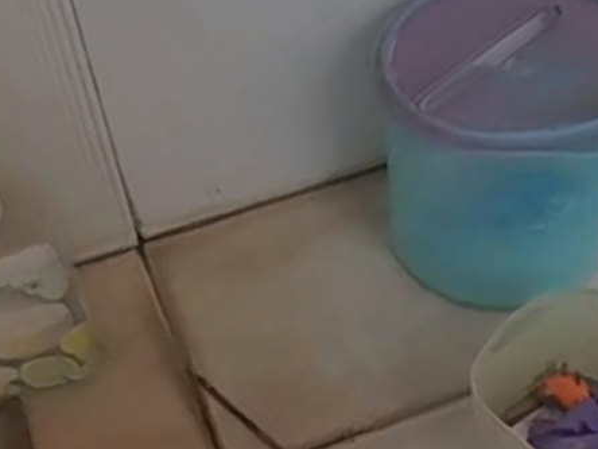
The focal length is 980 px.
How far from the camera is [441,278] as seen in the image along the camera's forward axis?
64.1 cm

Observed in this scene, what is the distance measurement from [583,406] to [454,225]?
0.447ft

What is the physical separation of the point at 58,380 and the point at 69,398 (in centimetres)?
1.3

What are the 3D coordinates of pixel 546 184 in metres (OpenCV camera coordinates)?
(0.147, -0.023, 0.588)

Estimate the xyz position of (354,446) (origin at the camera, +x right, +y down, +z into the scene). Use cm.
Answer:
(3.4, 13.6, 59.3)

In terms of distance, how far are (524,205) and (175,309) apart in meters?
0.244

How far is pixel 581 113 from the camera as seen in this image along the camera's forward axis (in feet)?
1.881

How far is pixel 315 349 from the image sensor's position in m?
0.641

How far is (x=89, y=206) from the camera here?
0.679m

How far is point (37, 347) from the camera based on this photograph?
60.1 cm

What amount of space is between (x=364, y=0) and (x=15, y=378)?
443 mm

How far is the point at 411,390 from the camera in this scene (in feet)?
1.999

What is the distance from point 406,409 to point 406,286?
10.0 centimetres

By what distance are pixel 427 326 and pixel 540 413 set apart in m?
0.096

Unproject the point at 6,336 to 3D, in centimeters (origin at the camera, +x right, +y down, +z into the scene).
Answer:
(-17.6, 6.7, 58.7)

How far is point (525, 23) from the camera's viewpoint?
2.026ft

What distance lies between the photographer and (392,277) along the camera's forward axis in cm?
67.7

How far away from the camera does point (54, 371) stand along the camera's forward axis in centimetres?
62.5
